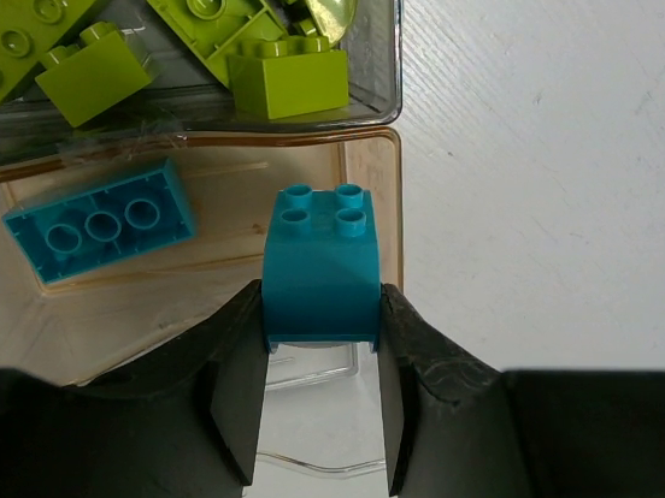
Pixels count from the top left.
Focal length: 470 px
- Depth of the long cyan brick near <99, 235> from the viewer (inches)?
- Measured from the camera, the long cyan brick near <99, 235> is 7.4 inches away.
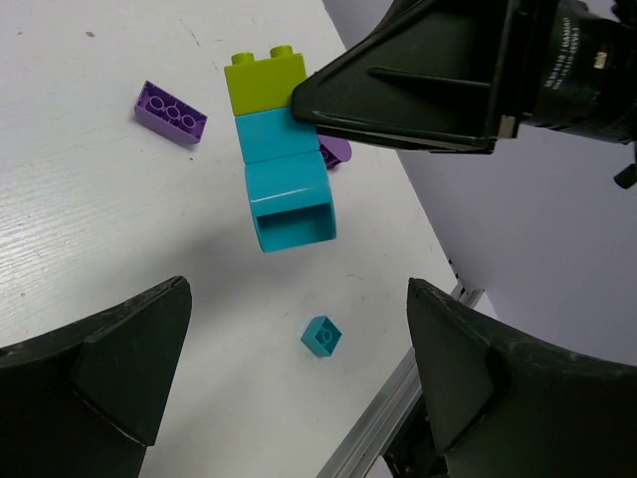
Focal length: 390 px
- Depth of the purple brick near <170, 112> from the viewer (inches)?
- Measured from the camera, the purple brick near <170, 112> is 14.5 inches away.
